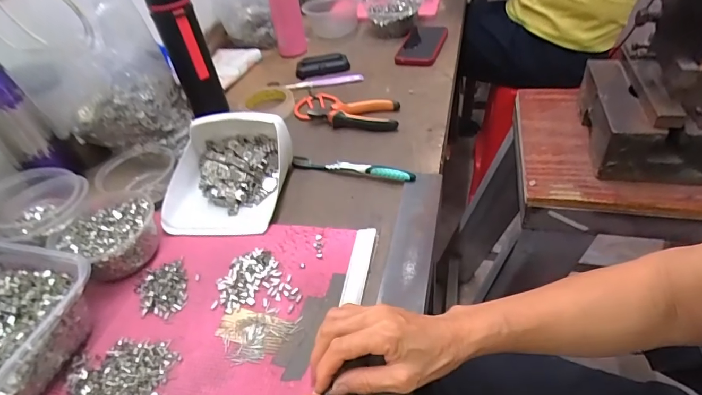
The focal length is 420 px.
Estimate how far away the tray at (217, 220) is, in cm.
57.0
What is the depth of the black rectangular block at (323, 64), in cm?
84.8
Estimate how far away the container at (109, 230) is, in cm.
51.3
